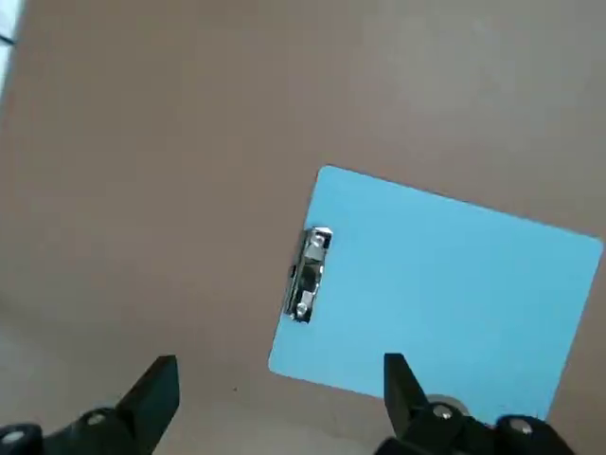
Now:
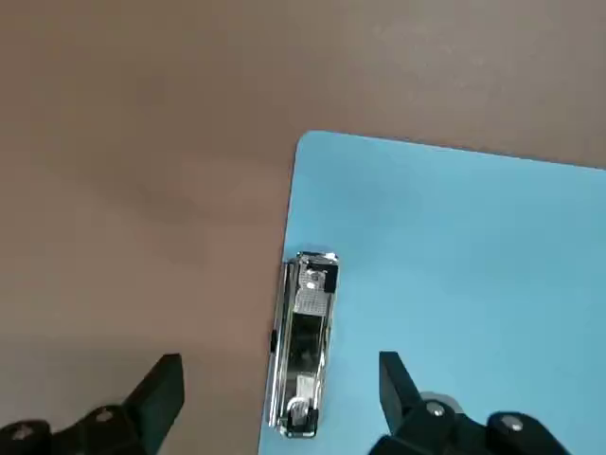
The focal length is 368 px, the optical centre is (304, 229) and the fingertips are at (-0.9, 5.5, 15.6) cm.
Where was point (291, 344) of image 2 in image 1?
[302, 273]
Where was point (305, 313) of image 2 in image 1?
[311, 258]
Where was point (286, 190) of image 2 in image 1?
[310, 189]
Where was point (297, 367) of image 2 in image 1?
[303, 286]
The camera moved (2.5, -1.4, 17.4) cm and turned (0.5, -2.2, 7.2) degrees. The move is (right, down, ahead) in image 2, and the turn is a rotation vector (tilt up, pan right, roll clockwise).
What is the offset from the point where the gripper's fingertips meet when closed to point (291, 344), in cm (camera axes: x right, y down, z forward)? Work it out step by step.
Same point in image 1: (302, 273)
Lens distortion: small
Without the rotation = (302, 273) rotated by (-0.5, 2.2, -7.2) degrees = (322, 275)
Parallax in y = 275 − 344 = -69 px
Pixels from centre = 275 − 229 = 46 px
Depth = (focal length × move down − pixels from centre × move ahead) ÷ parallax = (368 × (-1.4) − 46 × 17.4) ÷ (-69) = (-515.2 − 800.4) ÷ (-69) = -1315.6 ÷ (-69) = 19.1 cm
Right of the camera = (x − centre x) × depth ÷ focal length = (291 − 304) × 19.1 ÷ 368 = -0.7 cm
Down from the camera = (y − centre y) × depth ÷ focal length = (344 − 229) × 19.1 ÷ 368 = 6.0 cm
From the fingertips = (right, down, depth) − fingertips = (-0.7, 6.0, 19.1) − (-0.9, 5.5, 15.6) = (0.2, 0.5, 3.5) cm
Between the fingers? no
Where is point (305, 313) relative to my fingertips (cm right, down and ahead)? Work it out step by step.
Same point in image 1: (311, 258)
Lens distortion: small
Without the rotation = (311, 258) rotated by (-0.5, 2.2, -7.2) degrees = (329, 259)
Parallax in y = 259 − 313 = -54 px
Pixels from centre = 259 − 229 = 30 px
Depth = (focal length × move down − pixels from centre × move ahead) ÷ parallax = (368 × (-1.4) − 30 × 17.4) ÷ (-54) = (-515.2 − 522) ÷ (-54) = -1037.2 ÷ (-54) = 19.2 cm
Right of the camera = (x − centre x) × depth ÷ focal length = (305 − 304) × 19.2 ÷ 368 = 0.1 cm
Down from the camera = (y − centre y) × depth ÷ focal length = (313 − 229) × 19.2 ÷ 368 = 4.4 cm
From the fingertips = (right, down, depth) − fingertips = (0.1, 4.4, 19.2) − (-0.9, 5.5, 15.6) = (1.0, -1.1, 3.6) cm
Between the fingers? no
